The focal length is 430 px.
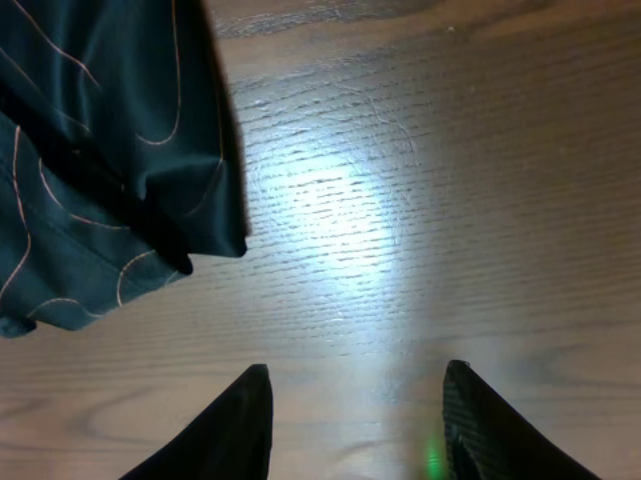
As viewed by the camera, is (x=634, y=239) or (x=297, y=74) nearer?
(x=297, y=74)

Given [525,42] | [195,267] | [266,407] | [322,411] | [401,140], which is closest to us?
[266,407]

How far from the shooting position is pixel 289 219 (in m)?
0.204

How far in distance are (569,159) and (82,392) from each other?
0.334 m

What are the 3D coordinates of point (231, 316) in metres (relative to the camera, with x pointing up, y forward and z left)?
(-0.043, 0.250, 0.049)

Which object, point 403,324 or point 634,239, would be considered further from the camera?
point 403,324

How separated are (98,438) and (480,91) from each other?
1.212ft

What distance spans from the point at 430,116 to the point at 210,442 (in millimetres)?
141

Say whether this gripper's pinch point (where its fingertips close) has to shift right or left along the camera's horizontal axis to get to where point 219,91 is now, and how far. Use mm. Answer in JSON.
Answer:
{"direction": "left", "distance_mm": 46}

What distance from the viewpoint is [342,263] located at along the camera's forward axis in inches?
8.56

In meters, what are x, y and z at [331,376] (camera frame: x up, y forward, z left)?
(-0.087, 0.277, -0.008)

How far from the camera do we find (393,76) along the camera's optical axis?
0.159 m

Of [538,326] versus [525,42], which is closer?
[525,42]

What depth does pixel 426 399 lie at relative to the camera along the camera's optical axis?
285 mm

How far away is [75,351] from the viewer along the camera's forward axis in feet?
0.931

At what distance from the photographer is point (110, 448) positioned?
0.362 meters

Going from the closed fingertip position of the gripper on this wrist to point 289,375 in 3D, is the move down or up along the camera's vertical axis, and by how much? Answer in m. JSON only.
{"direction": "down", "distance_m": 0.052}

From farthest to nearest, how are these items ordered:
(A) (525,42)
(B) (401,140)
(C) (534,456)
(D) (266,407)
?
(B) (401,140) > (A) (525,42) > (D) (266,407) > (C) (534,456)

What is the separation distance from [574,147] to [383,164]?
0.256 feet

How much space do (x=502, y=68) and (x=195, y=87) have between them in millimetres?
114

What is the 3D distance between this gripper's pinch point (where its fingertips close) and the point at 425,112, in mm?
115

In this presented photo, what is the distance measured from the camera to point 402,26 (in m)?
0.148

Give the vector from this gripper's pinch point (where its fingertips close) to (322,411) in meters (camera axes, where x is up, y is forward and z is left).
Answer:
(-0.085, 0.209, 0.006)

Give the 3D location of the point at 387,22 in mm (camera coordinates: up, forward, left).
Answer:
(76, 148, -24)

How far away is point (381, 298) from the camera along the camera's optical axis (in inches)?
9.04

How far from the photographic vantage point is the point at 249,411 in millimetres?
79

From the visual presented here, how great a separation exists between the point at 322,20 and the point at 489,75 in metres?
0.064
